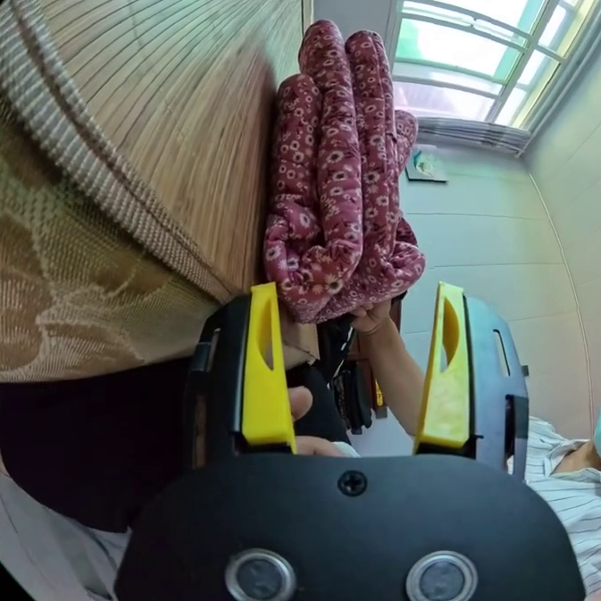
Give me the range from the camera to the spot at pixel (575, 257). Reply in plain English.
Measured from the camera, the spot at pixel (575, 257) is 62.3in away.
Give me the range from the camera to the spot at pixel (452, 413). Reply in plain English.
Measured from the camera, the spot at pixel (452, 413) is 2.4in away.
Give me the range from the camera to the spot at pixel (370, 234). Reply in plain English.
Measured from the camera, the spot at pixel (370, 234) is 8.7in away.
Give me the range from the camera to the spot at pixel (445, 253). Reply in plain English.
Measured from the camera, the spot at pixel (445, 253) is 78.4in away.
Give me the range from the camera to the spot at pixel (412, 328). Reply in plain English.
Measured from the camera, the spot at pixel (412, 328) is 74.5in away.
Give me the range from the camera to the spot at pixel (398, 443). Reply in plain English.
Measured from the camera, the spot at pixel (398, 443) is 64.3in away.
